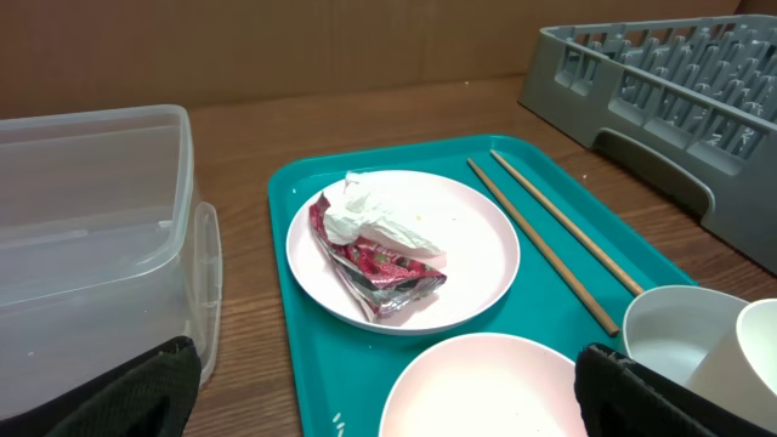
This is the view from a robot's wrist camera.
(1) Find the distance between the teal plastic tray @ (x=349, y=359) and the camera. Answer in metres. Tell me briefly.
Solution: Maybe 0.255 m.
(2) Find the distance between the large white round plate @ (x=478, y=243) and the camera. Answer in metres. Tell me briefly.
Solution: Maybe 0.335 m.
(3) Find the distance between the small red wrapper and the camera. Answer in metres. Tell me briefly.
Solution: Maybe 0.271 m.
